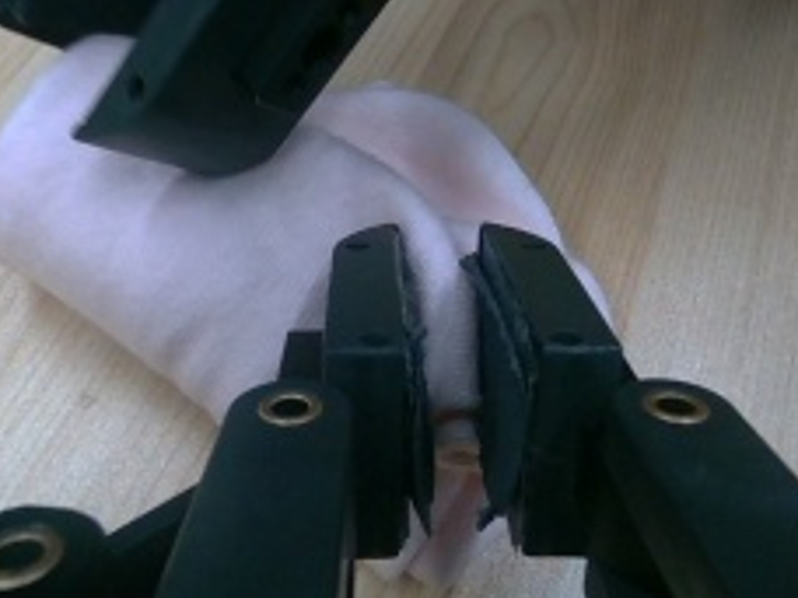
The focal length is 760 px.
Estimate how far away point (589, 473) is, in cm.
7.3
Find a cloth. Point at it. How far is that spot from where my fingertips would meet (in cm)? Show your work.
Where the fingertips would meet: at (453, 317), depth: about 11.2 cm
Cloth: at (180, 257), depth: about 9.7 cm
Ahead = object depth - fingertip depth = 9.7 - 11.2 = -1.5 cm
Right of the fingertips: about -3.6 cm
Down from the fingertips: about -0.8 cm
Straight-line distance = sqrt(ahead^2 + right^2 + down^2) = sqrt((-1.5)^2 + (-3.6)^2 + (-0.8)^2) = 4.0 cm
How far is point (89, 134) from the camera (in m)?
0.08
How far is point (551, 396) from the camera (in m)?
0.07
